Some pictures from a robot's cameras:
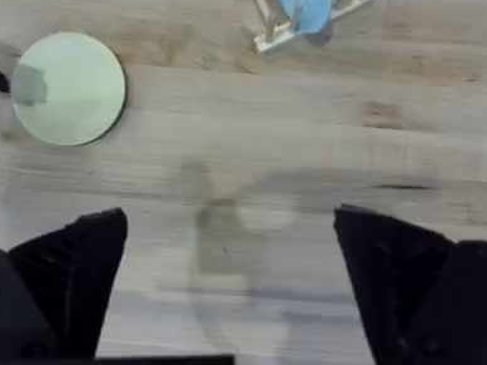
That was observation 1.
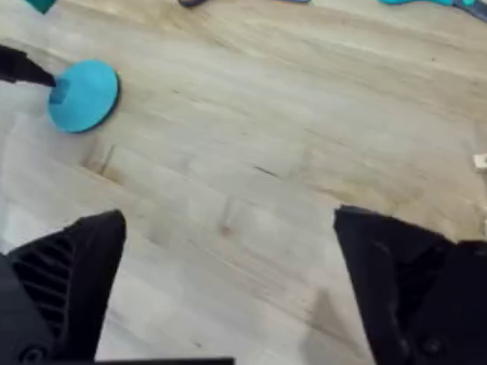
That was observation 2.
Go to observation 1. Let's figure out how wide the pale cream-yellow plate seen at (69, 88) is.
My estimate is 4.6 inches.

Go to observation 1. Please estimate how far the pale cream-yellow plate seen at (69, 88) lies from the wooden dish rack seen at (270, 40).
I'd say 8.2 inches.

